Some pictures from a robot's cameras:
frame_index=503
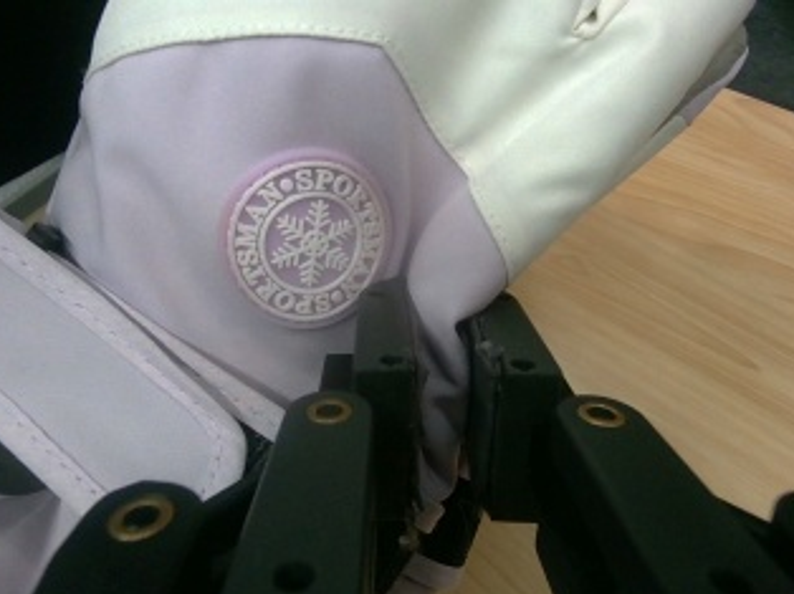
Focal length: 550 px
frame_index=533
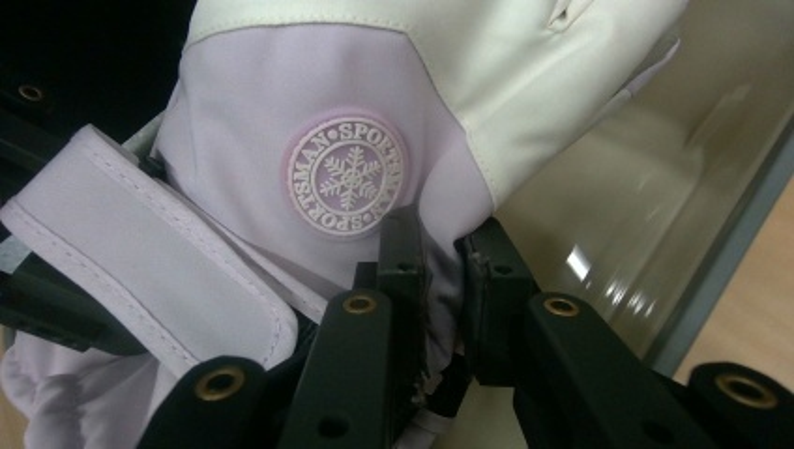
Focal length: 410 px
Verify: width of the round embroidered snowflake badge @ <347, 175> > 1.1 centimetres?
Yep
